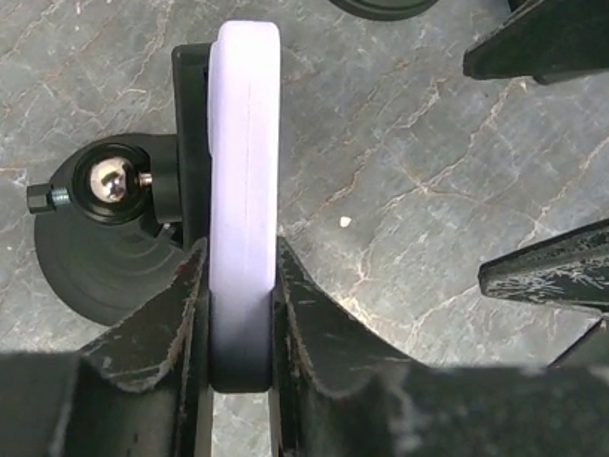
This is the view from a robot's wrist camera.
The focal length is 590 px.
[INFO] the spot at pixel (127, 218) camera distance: 17.2 cm.
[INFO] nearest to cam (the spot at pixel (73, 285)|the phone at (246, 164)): The phone at (246, 164).
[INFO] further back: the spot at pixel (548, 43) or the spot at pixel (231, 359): The spot at pixel (548, 43).
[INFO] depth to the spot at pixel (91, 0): 33.9 cm.
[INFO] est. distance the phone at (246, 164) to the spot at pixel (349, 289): 25.9 cm.
